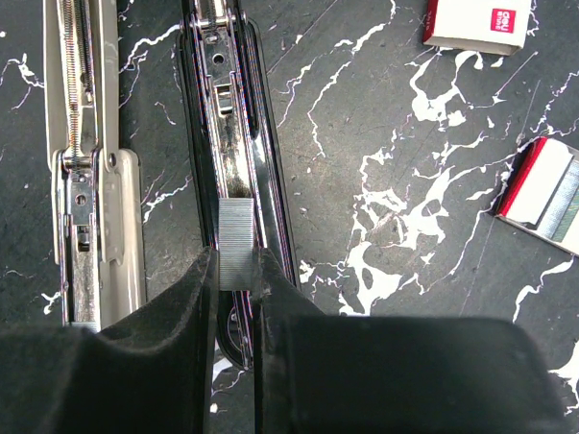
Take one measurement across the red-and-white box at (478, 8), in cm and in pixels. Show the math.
Real size ~ 4.1 cm
Opposite edges: (429, 2), (528, 15)
Size in the image = sqrt((528 - 429)**2 + (15 - 2)**2) = 100 px
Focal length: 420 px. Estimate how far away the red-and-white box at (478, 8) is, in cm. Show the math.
Depth = focal length * real size / size in the image = 420 * 4.1 / 100 = 17.2 cm
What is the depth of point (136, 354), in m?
0.04
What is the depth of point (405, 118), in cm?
18.6
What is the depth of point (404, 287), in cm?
19.0
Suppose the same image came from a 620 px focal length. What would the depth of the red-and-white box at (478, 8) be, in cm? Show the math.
Depth = focal length * real size / size in the image = 620 * 4.1 / 100 = 25.4 cm
